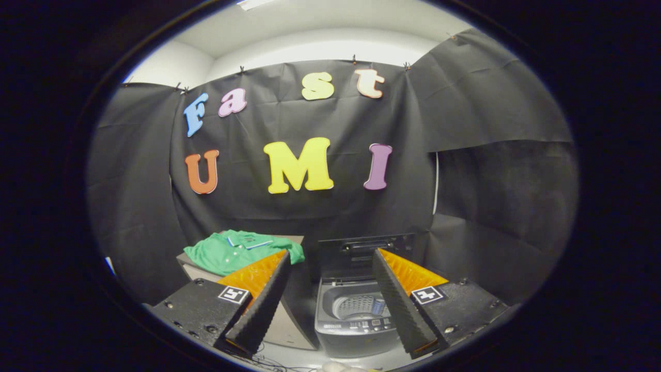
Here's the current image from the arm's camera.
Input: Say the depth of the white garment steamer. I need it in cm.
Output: No white garment steamer in this image.
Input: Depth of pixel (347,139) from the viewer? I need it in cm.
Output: 84.9 cm.
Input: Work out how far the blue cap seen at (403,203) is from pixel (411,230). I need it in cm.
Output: Not in frame.
